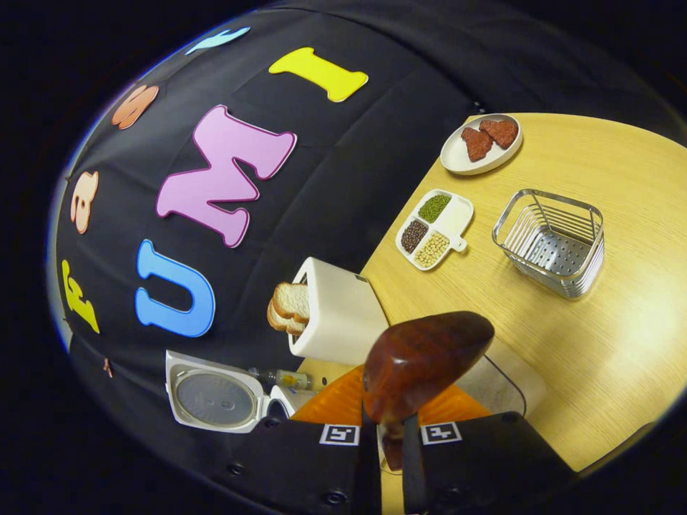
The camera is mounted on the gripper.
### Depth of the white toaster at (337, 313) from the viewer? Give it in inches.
14.0 in

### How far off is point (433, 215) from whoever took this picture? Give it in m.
0.412 m

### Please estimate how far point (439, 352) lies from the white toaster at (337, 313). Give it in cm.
30.8 cm

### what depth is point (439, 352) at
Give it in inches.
2.3 in

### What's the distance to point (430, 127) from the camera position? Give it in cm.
60.3 cm

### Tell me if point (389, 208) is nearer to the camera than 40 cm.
nope

